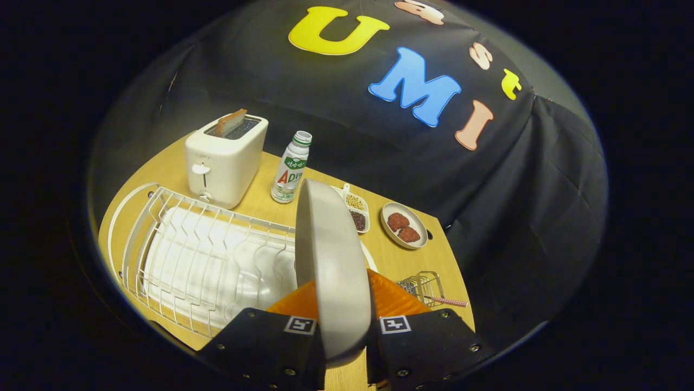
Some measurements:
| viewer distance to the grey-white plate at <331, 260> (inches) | 3 |
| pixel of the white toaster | <225, 160> |
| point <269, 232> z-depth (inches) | 13 |
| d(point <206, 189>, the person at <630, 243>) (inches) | not in the image |
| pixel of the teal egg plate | can't see any teal egg plate |
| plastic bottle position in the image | <291, 168> |
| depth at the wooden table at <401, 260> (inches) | 18 |
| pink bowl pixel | no pink bowl in this image |
